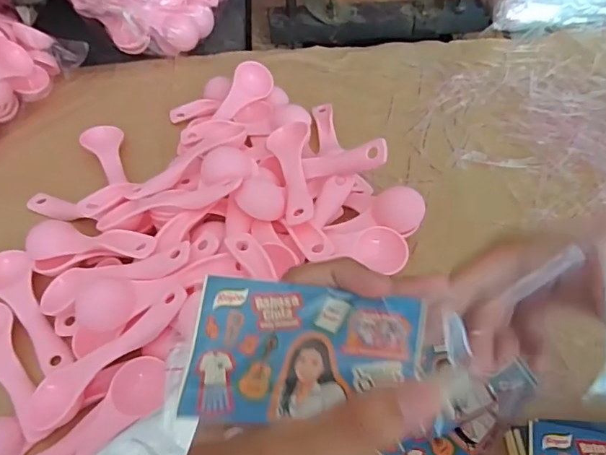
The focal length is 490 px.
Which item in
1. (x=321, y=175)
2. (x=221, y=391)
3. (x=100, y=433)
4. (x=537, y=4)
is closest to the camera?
(x=221, y=391)

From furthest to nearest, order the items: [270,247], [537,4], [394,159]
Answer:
[537,4] > [394,159] > [270,247]

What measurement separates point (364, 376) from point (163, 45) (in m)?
0.46

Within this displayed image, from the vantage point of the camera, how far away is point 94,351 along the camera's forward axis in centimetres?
28.6

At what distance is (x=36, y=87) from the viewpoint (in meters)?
0.48

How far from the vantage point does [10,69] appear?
1.513ft

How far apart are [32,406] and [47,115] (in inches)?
12.41

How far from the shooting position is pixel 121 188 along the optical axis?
1.217 ft

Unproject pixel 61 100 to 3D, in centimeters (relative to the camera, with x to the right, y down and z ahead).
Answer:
(-24.1, -12.4, 50.4)

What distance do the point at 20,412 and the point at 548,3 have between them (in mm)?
613

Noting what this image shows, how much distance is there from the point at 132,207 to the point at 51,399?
0.14 meters

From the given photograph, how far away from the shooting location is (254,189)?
0.34 meters

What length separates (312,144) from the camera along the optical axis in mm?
439

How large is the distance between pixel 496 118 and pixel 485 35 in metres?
0.16

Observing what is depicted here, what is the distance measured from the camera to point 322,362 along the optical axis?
0.19m

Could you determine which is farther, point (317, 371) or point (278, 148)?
point (278, 148)

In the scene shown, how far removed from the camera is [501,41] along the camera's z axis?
0.54 metres

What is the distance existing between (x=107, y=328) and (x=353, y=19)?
42.3 cm

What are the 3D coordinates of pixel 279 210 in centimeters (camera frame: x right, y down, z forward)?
(-1.6, -1.1, 34.1)

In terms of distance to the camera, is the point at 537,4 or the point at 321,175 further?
the point at 537,4

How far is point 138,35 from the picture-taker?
52.2 cm

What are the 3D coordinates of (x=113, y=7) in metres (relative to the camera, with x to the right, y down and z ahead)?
(-0.186, -0.213, 0.504)

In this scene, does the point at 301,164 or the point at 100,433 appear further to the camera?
the point at 301,164
